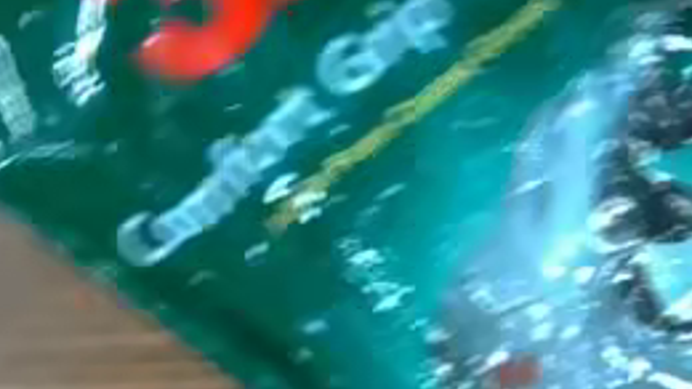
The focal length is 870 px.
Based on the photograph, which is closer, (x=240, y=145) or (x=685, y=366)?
(x=240, y=145)

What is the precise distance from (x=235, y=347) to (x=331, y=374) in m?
0.021

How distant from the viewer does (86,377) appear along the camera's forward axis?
18.5 cm

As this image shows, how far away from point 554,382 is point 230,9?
0.106 metres

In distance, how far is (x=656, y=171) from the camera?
181mm

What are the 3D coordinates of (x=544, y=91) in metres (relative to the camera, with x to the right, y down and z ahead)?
(0.040, -0.020, 0.173)

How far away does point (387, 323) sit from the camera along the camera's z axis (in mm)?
183

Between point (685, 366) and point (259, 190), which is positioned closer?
point (259, 190)

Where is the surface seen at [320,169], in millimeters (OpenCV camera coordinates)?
(-5, -5, 173)

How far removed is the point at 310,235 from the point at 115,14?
2.16 inches

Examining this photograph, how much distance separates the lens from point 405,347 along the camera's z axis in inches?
7.30

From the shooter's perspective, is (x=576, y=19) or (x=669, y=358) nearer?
(x=576, y=19)

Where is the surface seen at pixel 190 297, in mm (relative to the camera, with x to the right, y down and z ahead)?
(-31, 21, 178)

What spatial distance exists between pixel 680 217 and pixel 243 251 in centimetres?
9.4

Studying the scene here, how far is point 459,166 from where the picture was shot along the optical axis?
175 millimetres

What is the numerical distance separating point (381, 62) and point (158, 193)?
50 millimetres

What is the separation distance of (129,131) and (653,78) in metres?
0.104

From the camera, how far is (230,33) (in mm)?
163

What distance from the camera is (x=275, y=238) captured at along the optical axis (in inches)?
6.91

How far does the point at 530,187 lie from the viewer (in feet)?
0.586

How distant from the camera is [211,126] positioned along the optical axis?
168 millimetres
